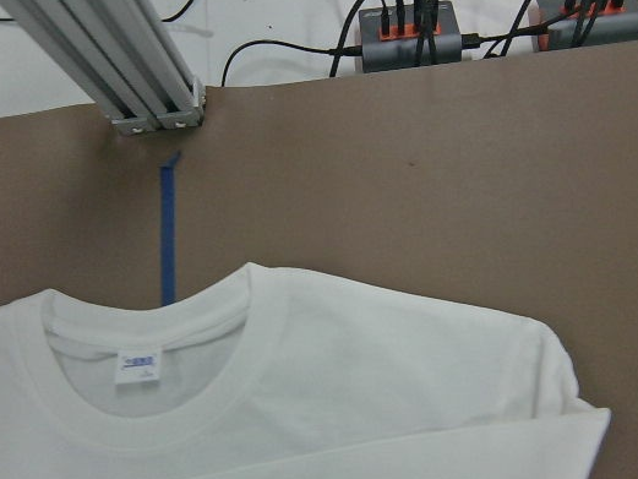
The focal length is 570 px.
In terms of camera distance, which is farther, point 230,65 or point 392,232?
point 230,65

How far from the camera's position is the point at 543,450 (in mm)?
347

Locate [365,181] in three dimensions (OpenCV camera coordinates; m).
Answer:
(0.035, -0.043, 0.423)

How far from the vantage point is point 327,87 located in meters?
0.443

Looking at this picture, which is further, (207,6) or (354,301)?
(207,6)

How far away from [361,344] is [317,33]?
1.096 ft

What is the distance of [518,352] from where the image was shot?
1.248ft

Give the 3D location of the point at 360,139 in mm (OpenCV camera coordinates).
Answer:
(32, -77, 431)

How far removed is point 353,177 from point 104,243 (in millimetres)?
192

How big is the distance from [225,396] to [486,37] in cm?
41.4

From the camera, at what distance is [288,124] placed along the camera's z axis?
0.439 meters

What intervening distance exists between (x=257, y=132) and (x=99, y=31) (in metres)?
0.144

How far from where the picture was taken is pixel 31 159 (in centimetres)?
45.1

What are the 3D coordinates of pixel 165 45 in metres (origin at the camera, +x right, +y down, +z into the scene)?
(-0.097, -0.123, 0.361)

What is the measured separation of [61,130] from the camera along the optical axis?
453 mm

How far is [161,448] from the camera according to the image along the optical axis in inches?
15.43

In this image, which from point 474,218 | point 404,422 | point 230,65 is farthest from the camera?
point 230,65

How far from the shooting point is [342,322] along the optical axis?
0.398 meters

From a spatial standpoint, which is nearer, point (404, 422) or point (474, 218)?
point (404, 422)

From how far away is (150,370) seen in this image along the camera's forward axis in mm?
404

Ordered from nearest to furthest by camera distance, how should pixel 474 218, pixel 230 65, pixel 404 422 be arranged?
pixel 404 422 < pixel 474 218 < pixel 230 65

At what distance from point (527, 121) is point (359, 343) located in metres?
0.209

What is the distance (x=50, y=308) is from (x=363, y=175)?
0.810 feet
